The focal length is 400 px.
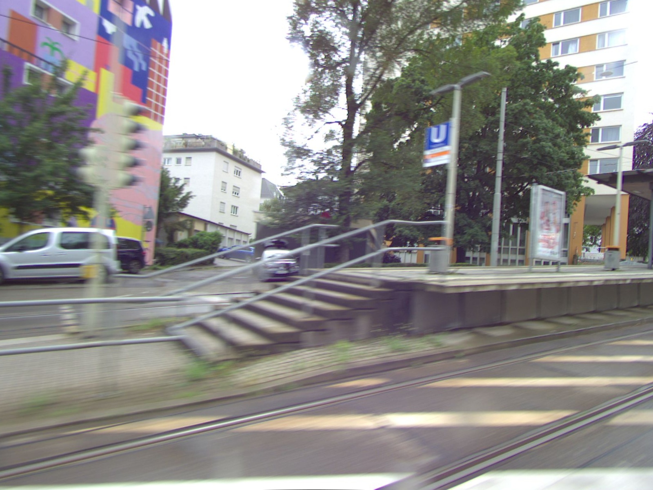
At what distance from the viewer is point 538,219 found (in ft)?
35.9

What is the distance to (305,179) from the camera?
15869 millimetres

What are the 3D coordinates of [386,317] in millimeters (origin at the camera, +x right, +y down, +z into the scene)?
(908, 1051, 6096)

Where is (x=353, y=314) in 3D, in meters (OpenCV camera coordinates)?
(0.39, 0.96, 5.82)

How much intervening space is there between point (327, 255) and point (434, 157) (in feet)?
41.5

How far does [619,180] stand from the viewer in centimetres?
1684

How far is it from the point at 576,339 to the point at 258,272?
12670 millimetres

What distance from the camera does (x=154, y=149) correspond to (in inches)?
906

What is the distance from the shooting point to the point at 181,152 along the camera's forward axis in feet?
173

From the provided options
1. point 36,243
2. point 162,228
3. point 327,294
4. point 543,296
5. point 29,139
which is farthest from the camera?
point 162,228

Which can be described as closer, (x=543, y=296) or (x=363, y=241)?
(x=543, y=296)

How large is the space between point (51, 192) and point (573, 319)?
1614cm

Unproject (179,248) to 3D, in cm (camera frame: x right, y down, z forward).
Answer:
(-938, 18, 2543)

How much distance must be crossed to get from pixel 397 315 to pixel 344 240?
39.0 feet

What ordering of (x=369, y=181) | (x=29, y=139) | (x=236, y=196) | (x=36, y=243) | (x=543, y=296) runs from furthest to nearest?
1. (x=236, y=196)
2. (x=369, y=181)
3. (x=29, y=139)
4. (x=36, y=243)
5. (x=543, y=296)

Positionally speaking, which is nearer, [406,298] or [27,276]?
[406,298]

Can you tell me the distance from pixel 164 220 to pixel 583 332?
2557 cm

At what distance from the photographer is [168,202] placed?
26607 millimetres

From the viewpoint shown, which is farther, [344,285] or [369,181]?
[369,181]

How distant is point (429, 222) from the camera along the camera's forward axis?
1077 inches

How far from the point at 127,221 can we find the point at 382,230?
64.3ft

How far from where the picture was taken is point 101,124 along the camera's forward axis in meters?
6.18

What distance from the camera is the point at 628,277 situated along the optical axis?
10757 millimetres
